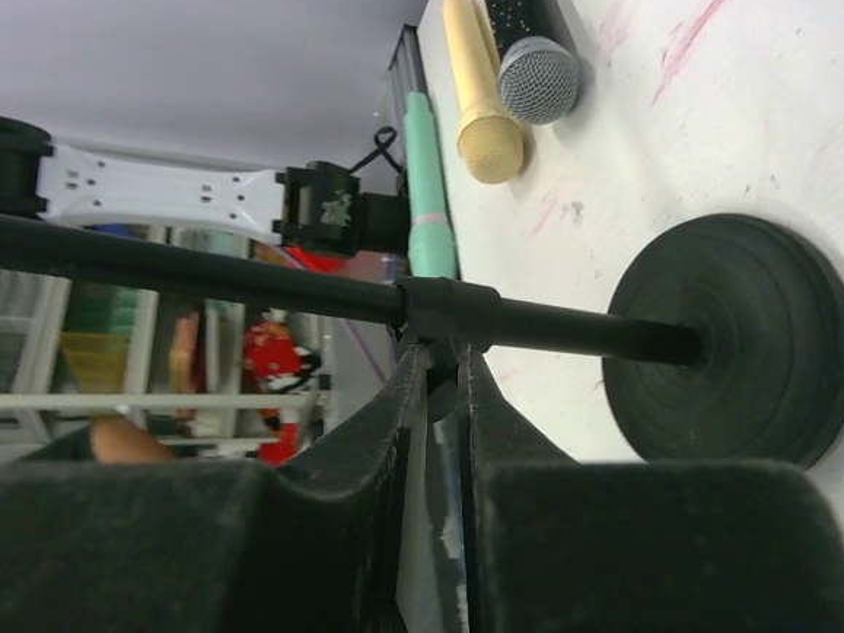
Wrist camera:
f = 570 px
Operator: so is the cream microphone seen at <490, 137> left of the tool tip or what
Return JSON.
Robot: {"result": false}
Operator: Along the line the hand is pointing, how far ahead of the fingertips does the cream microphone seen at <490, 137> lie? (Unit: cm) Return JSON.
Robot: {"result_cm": 25.6}
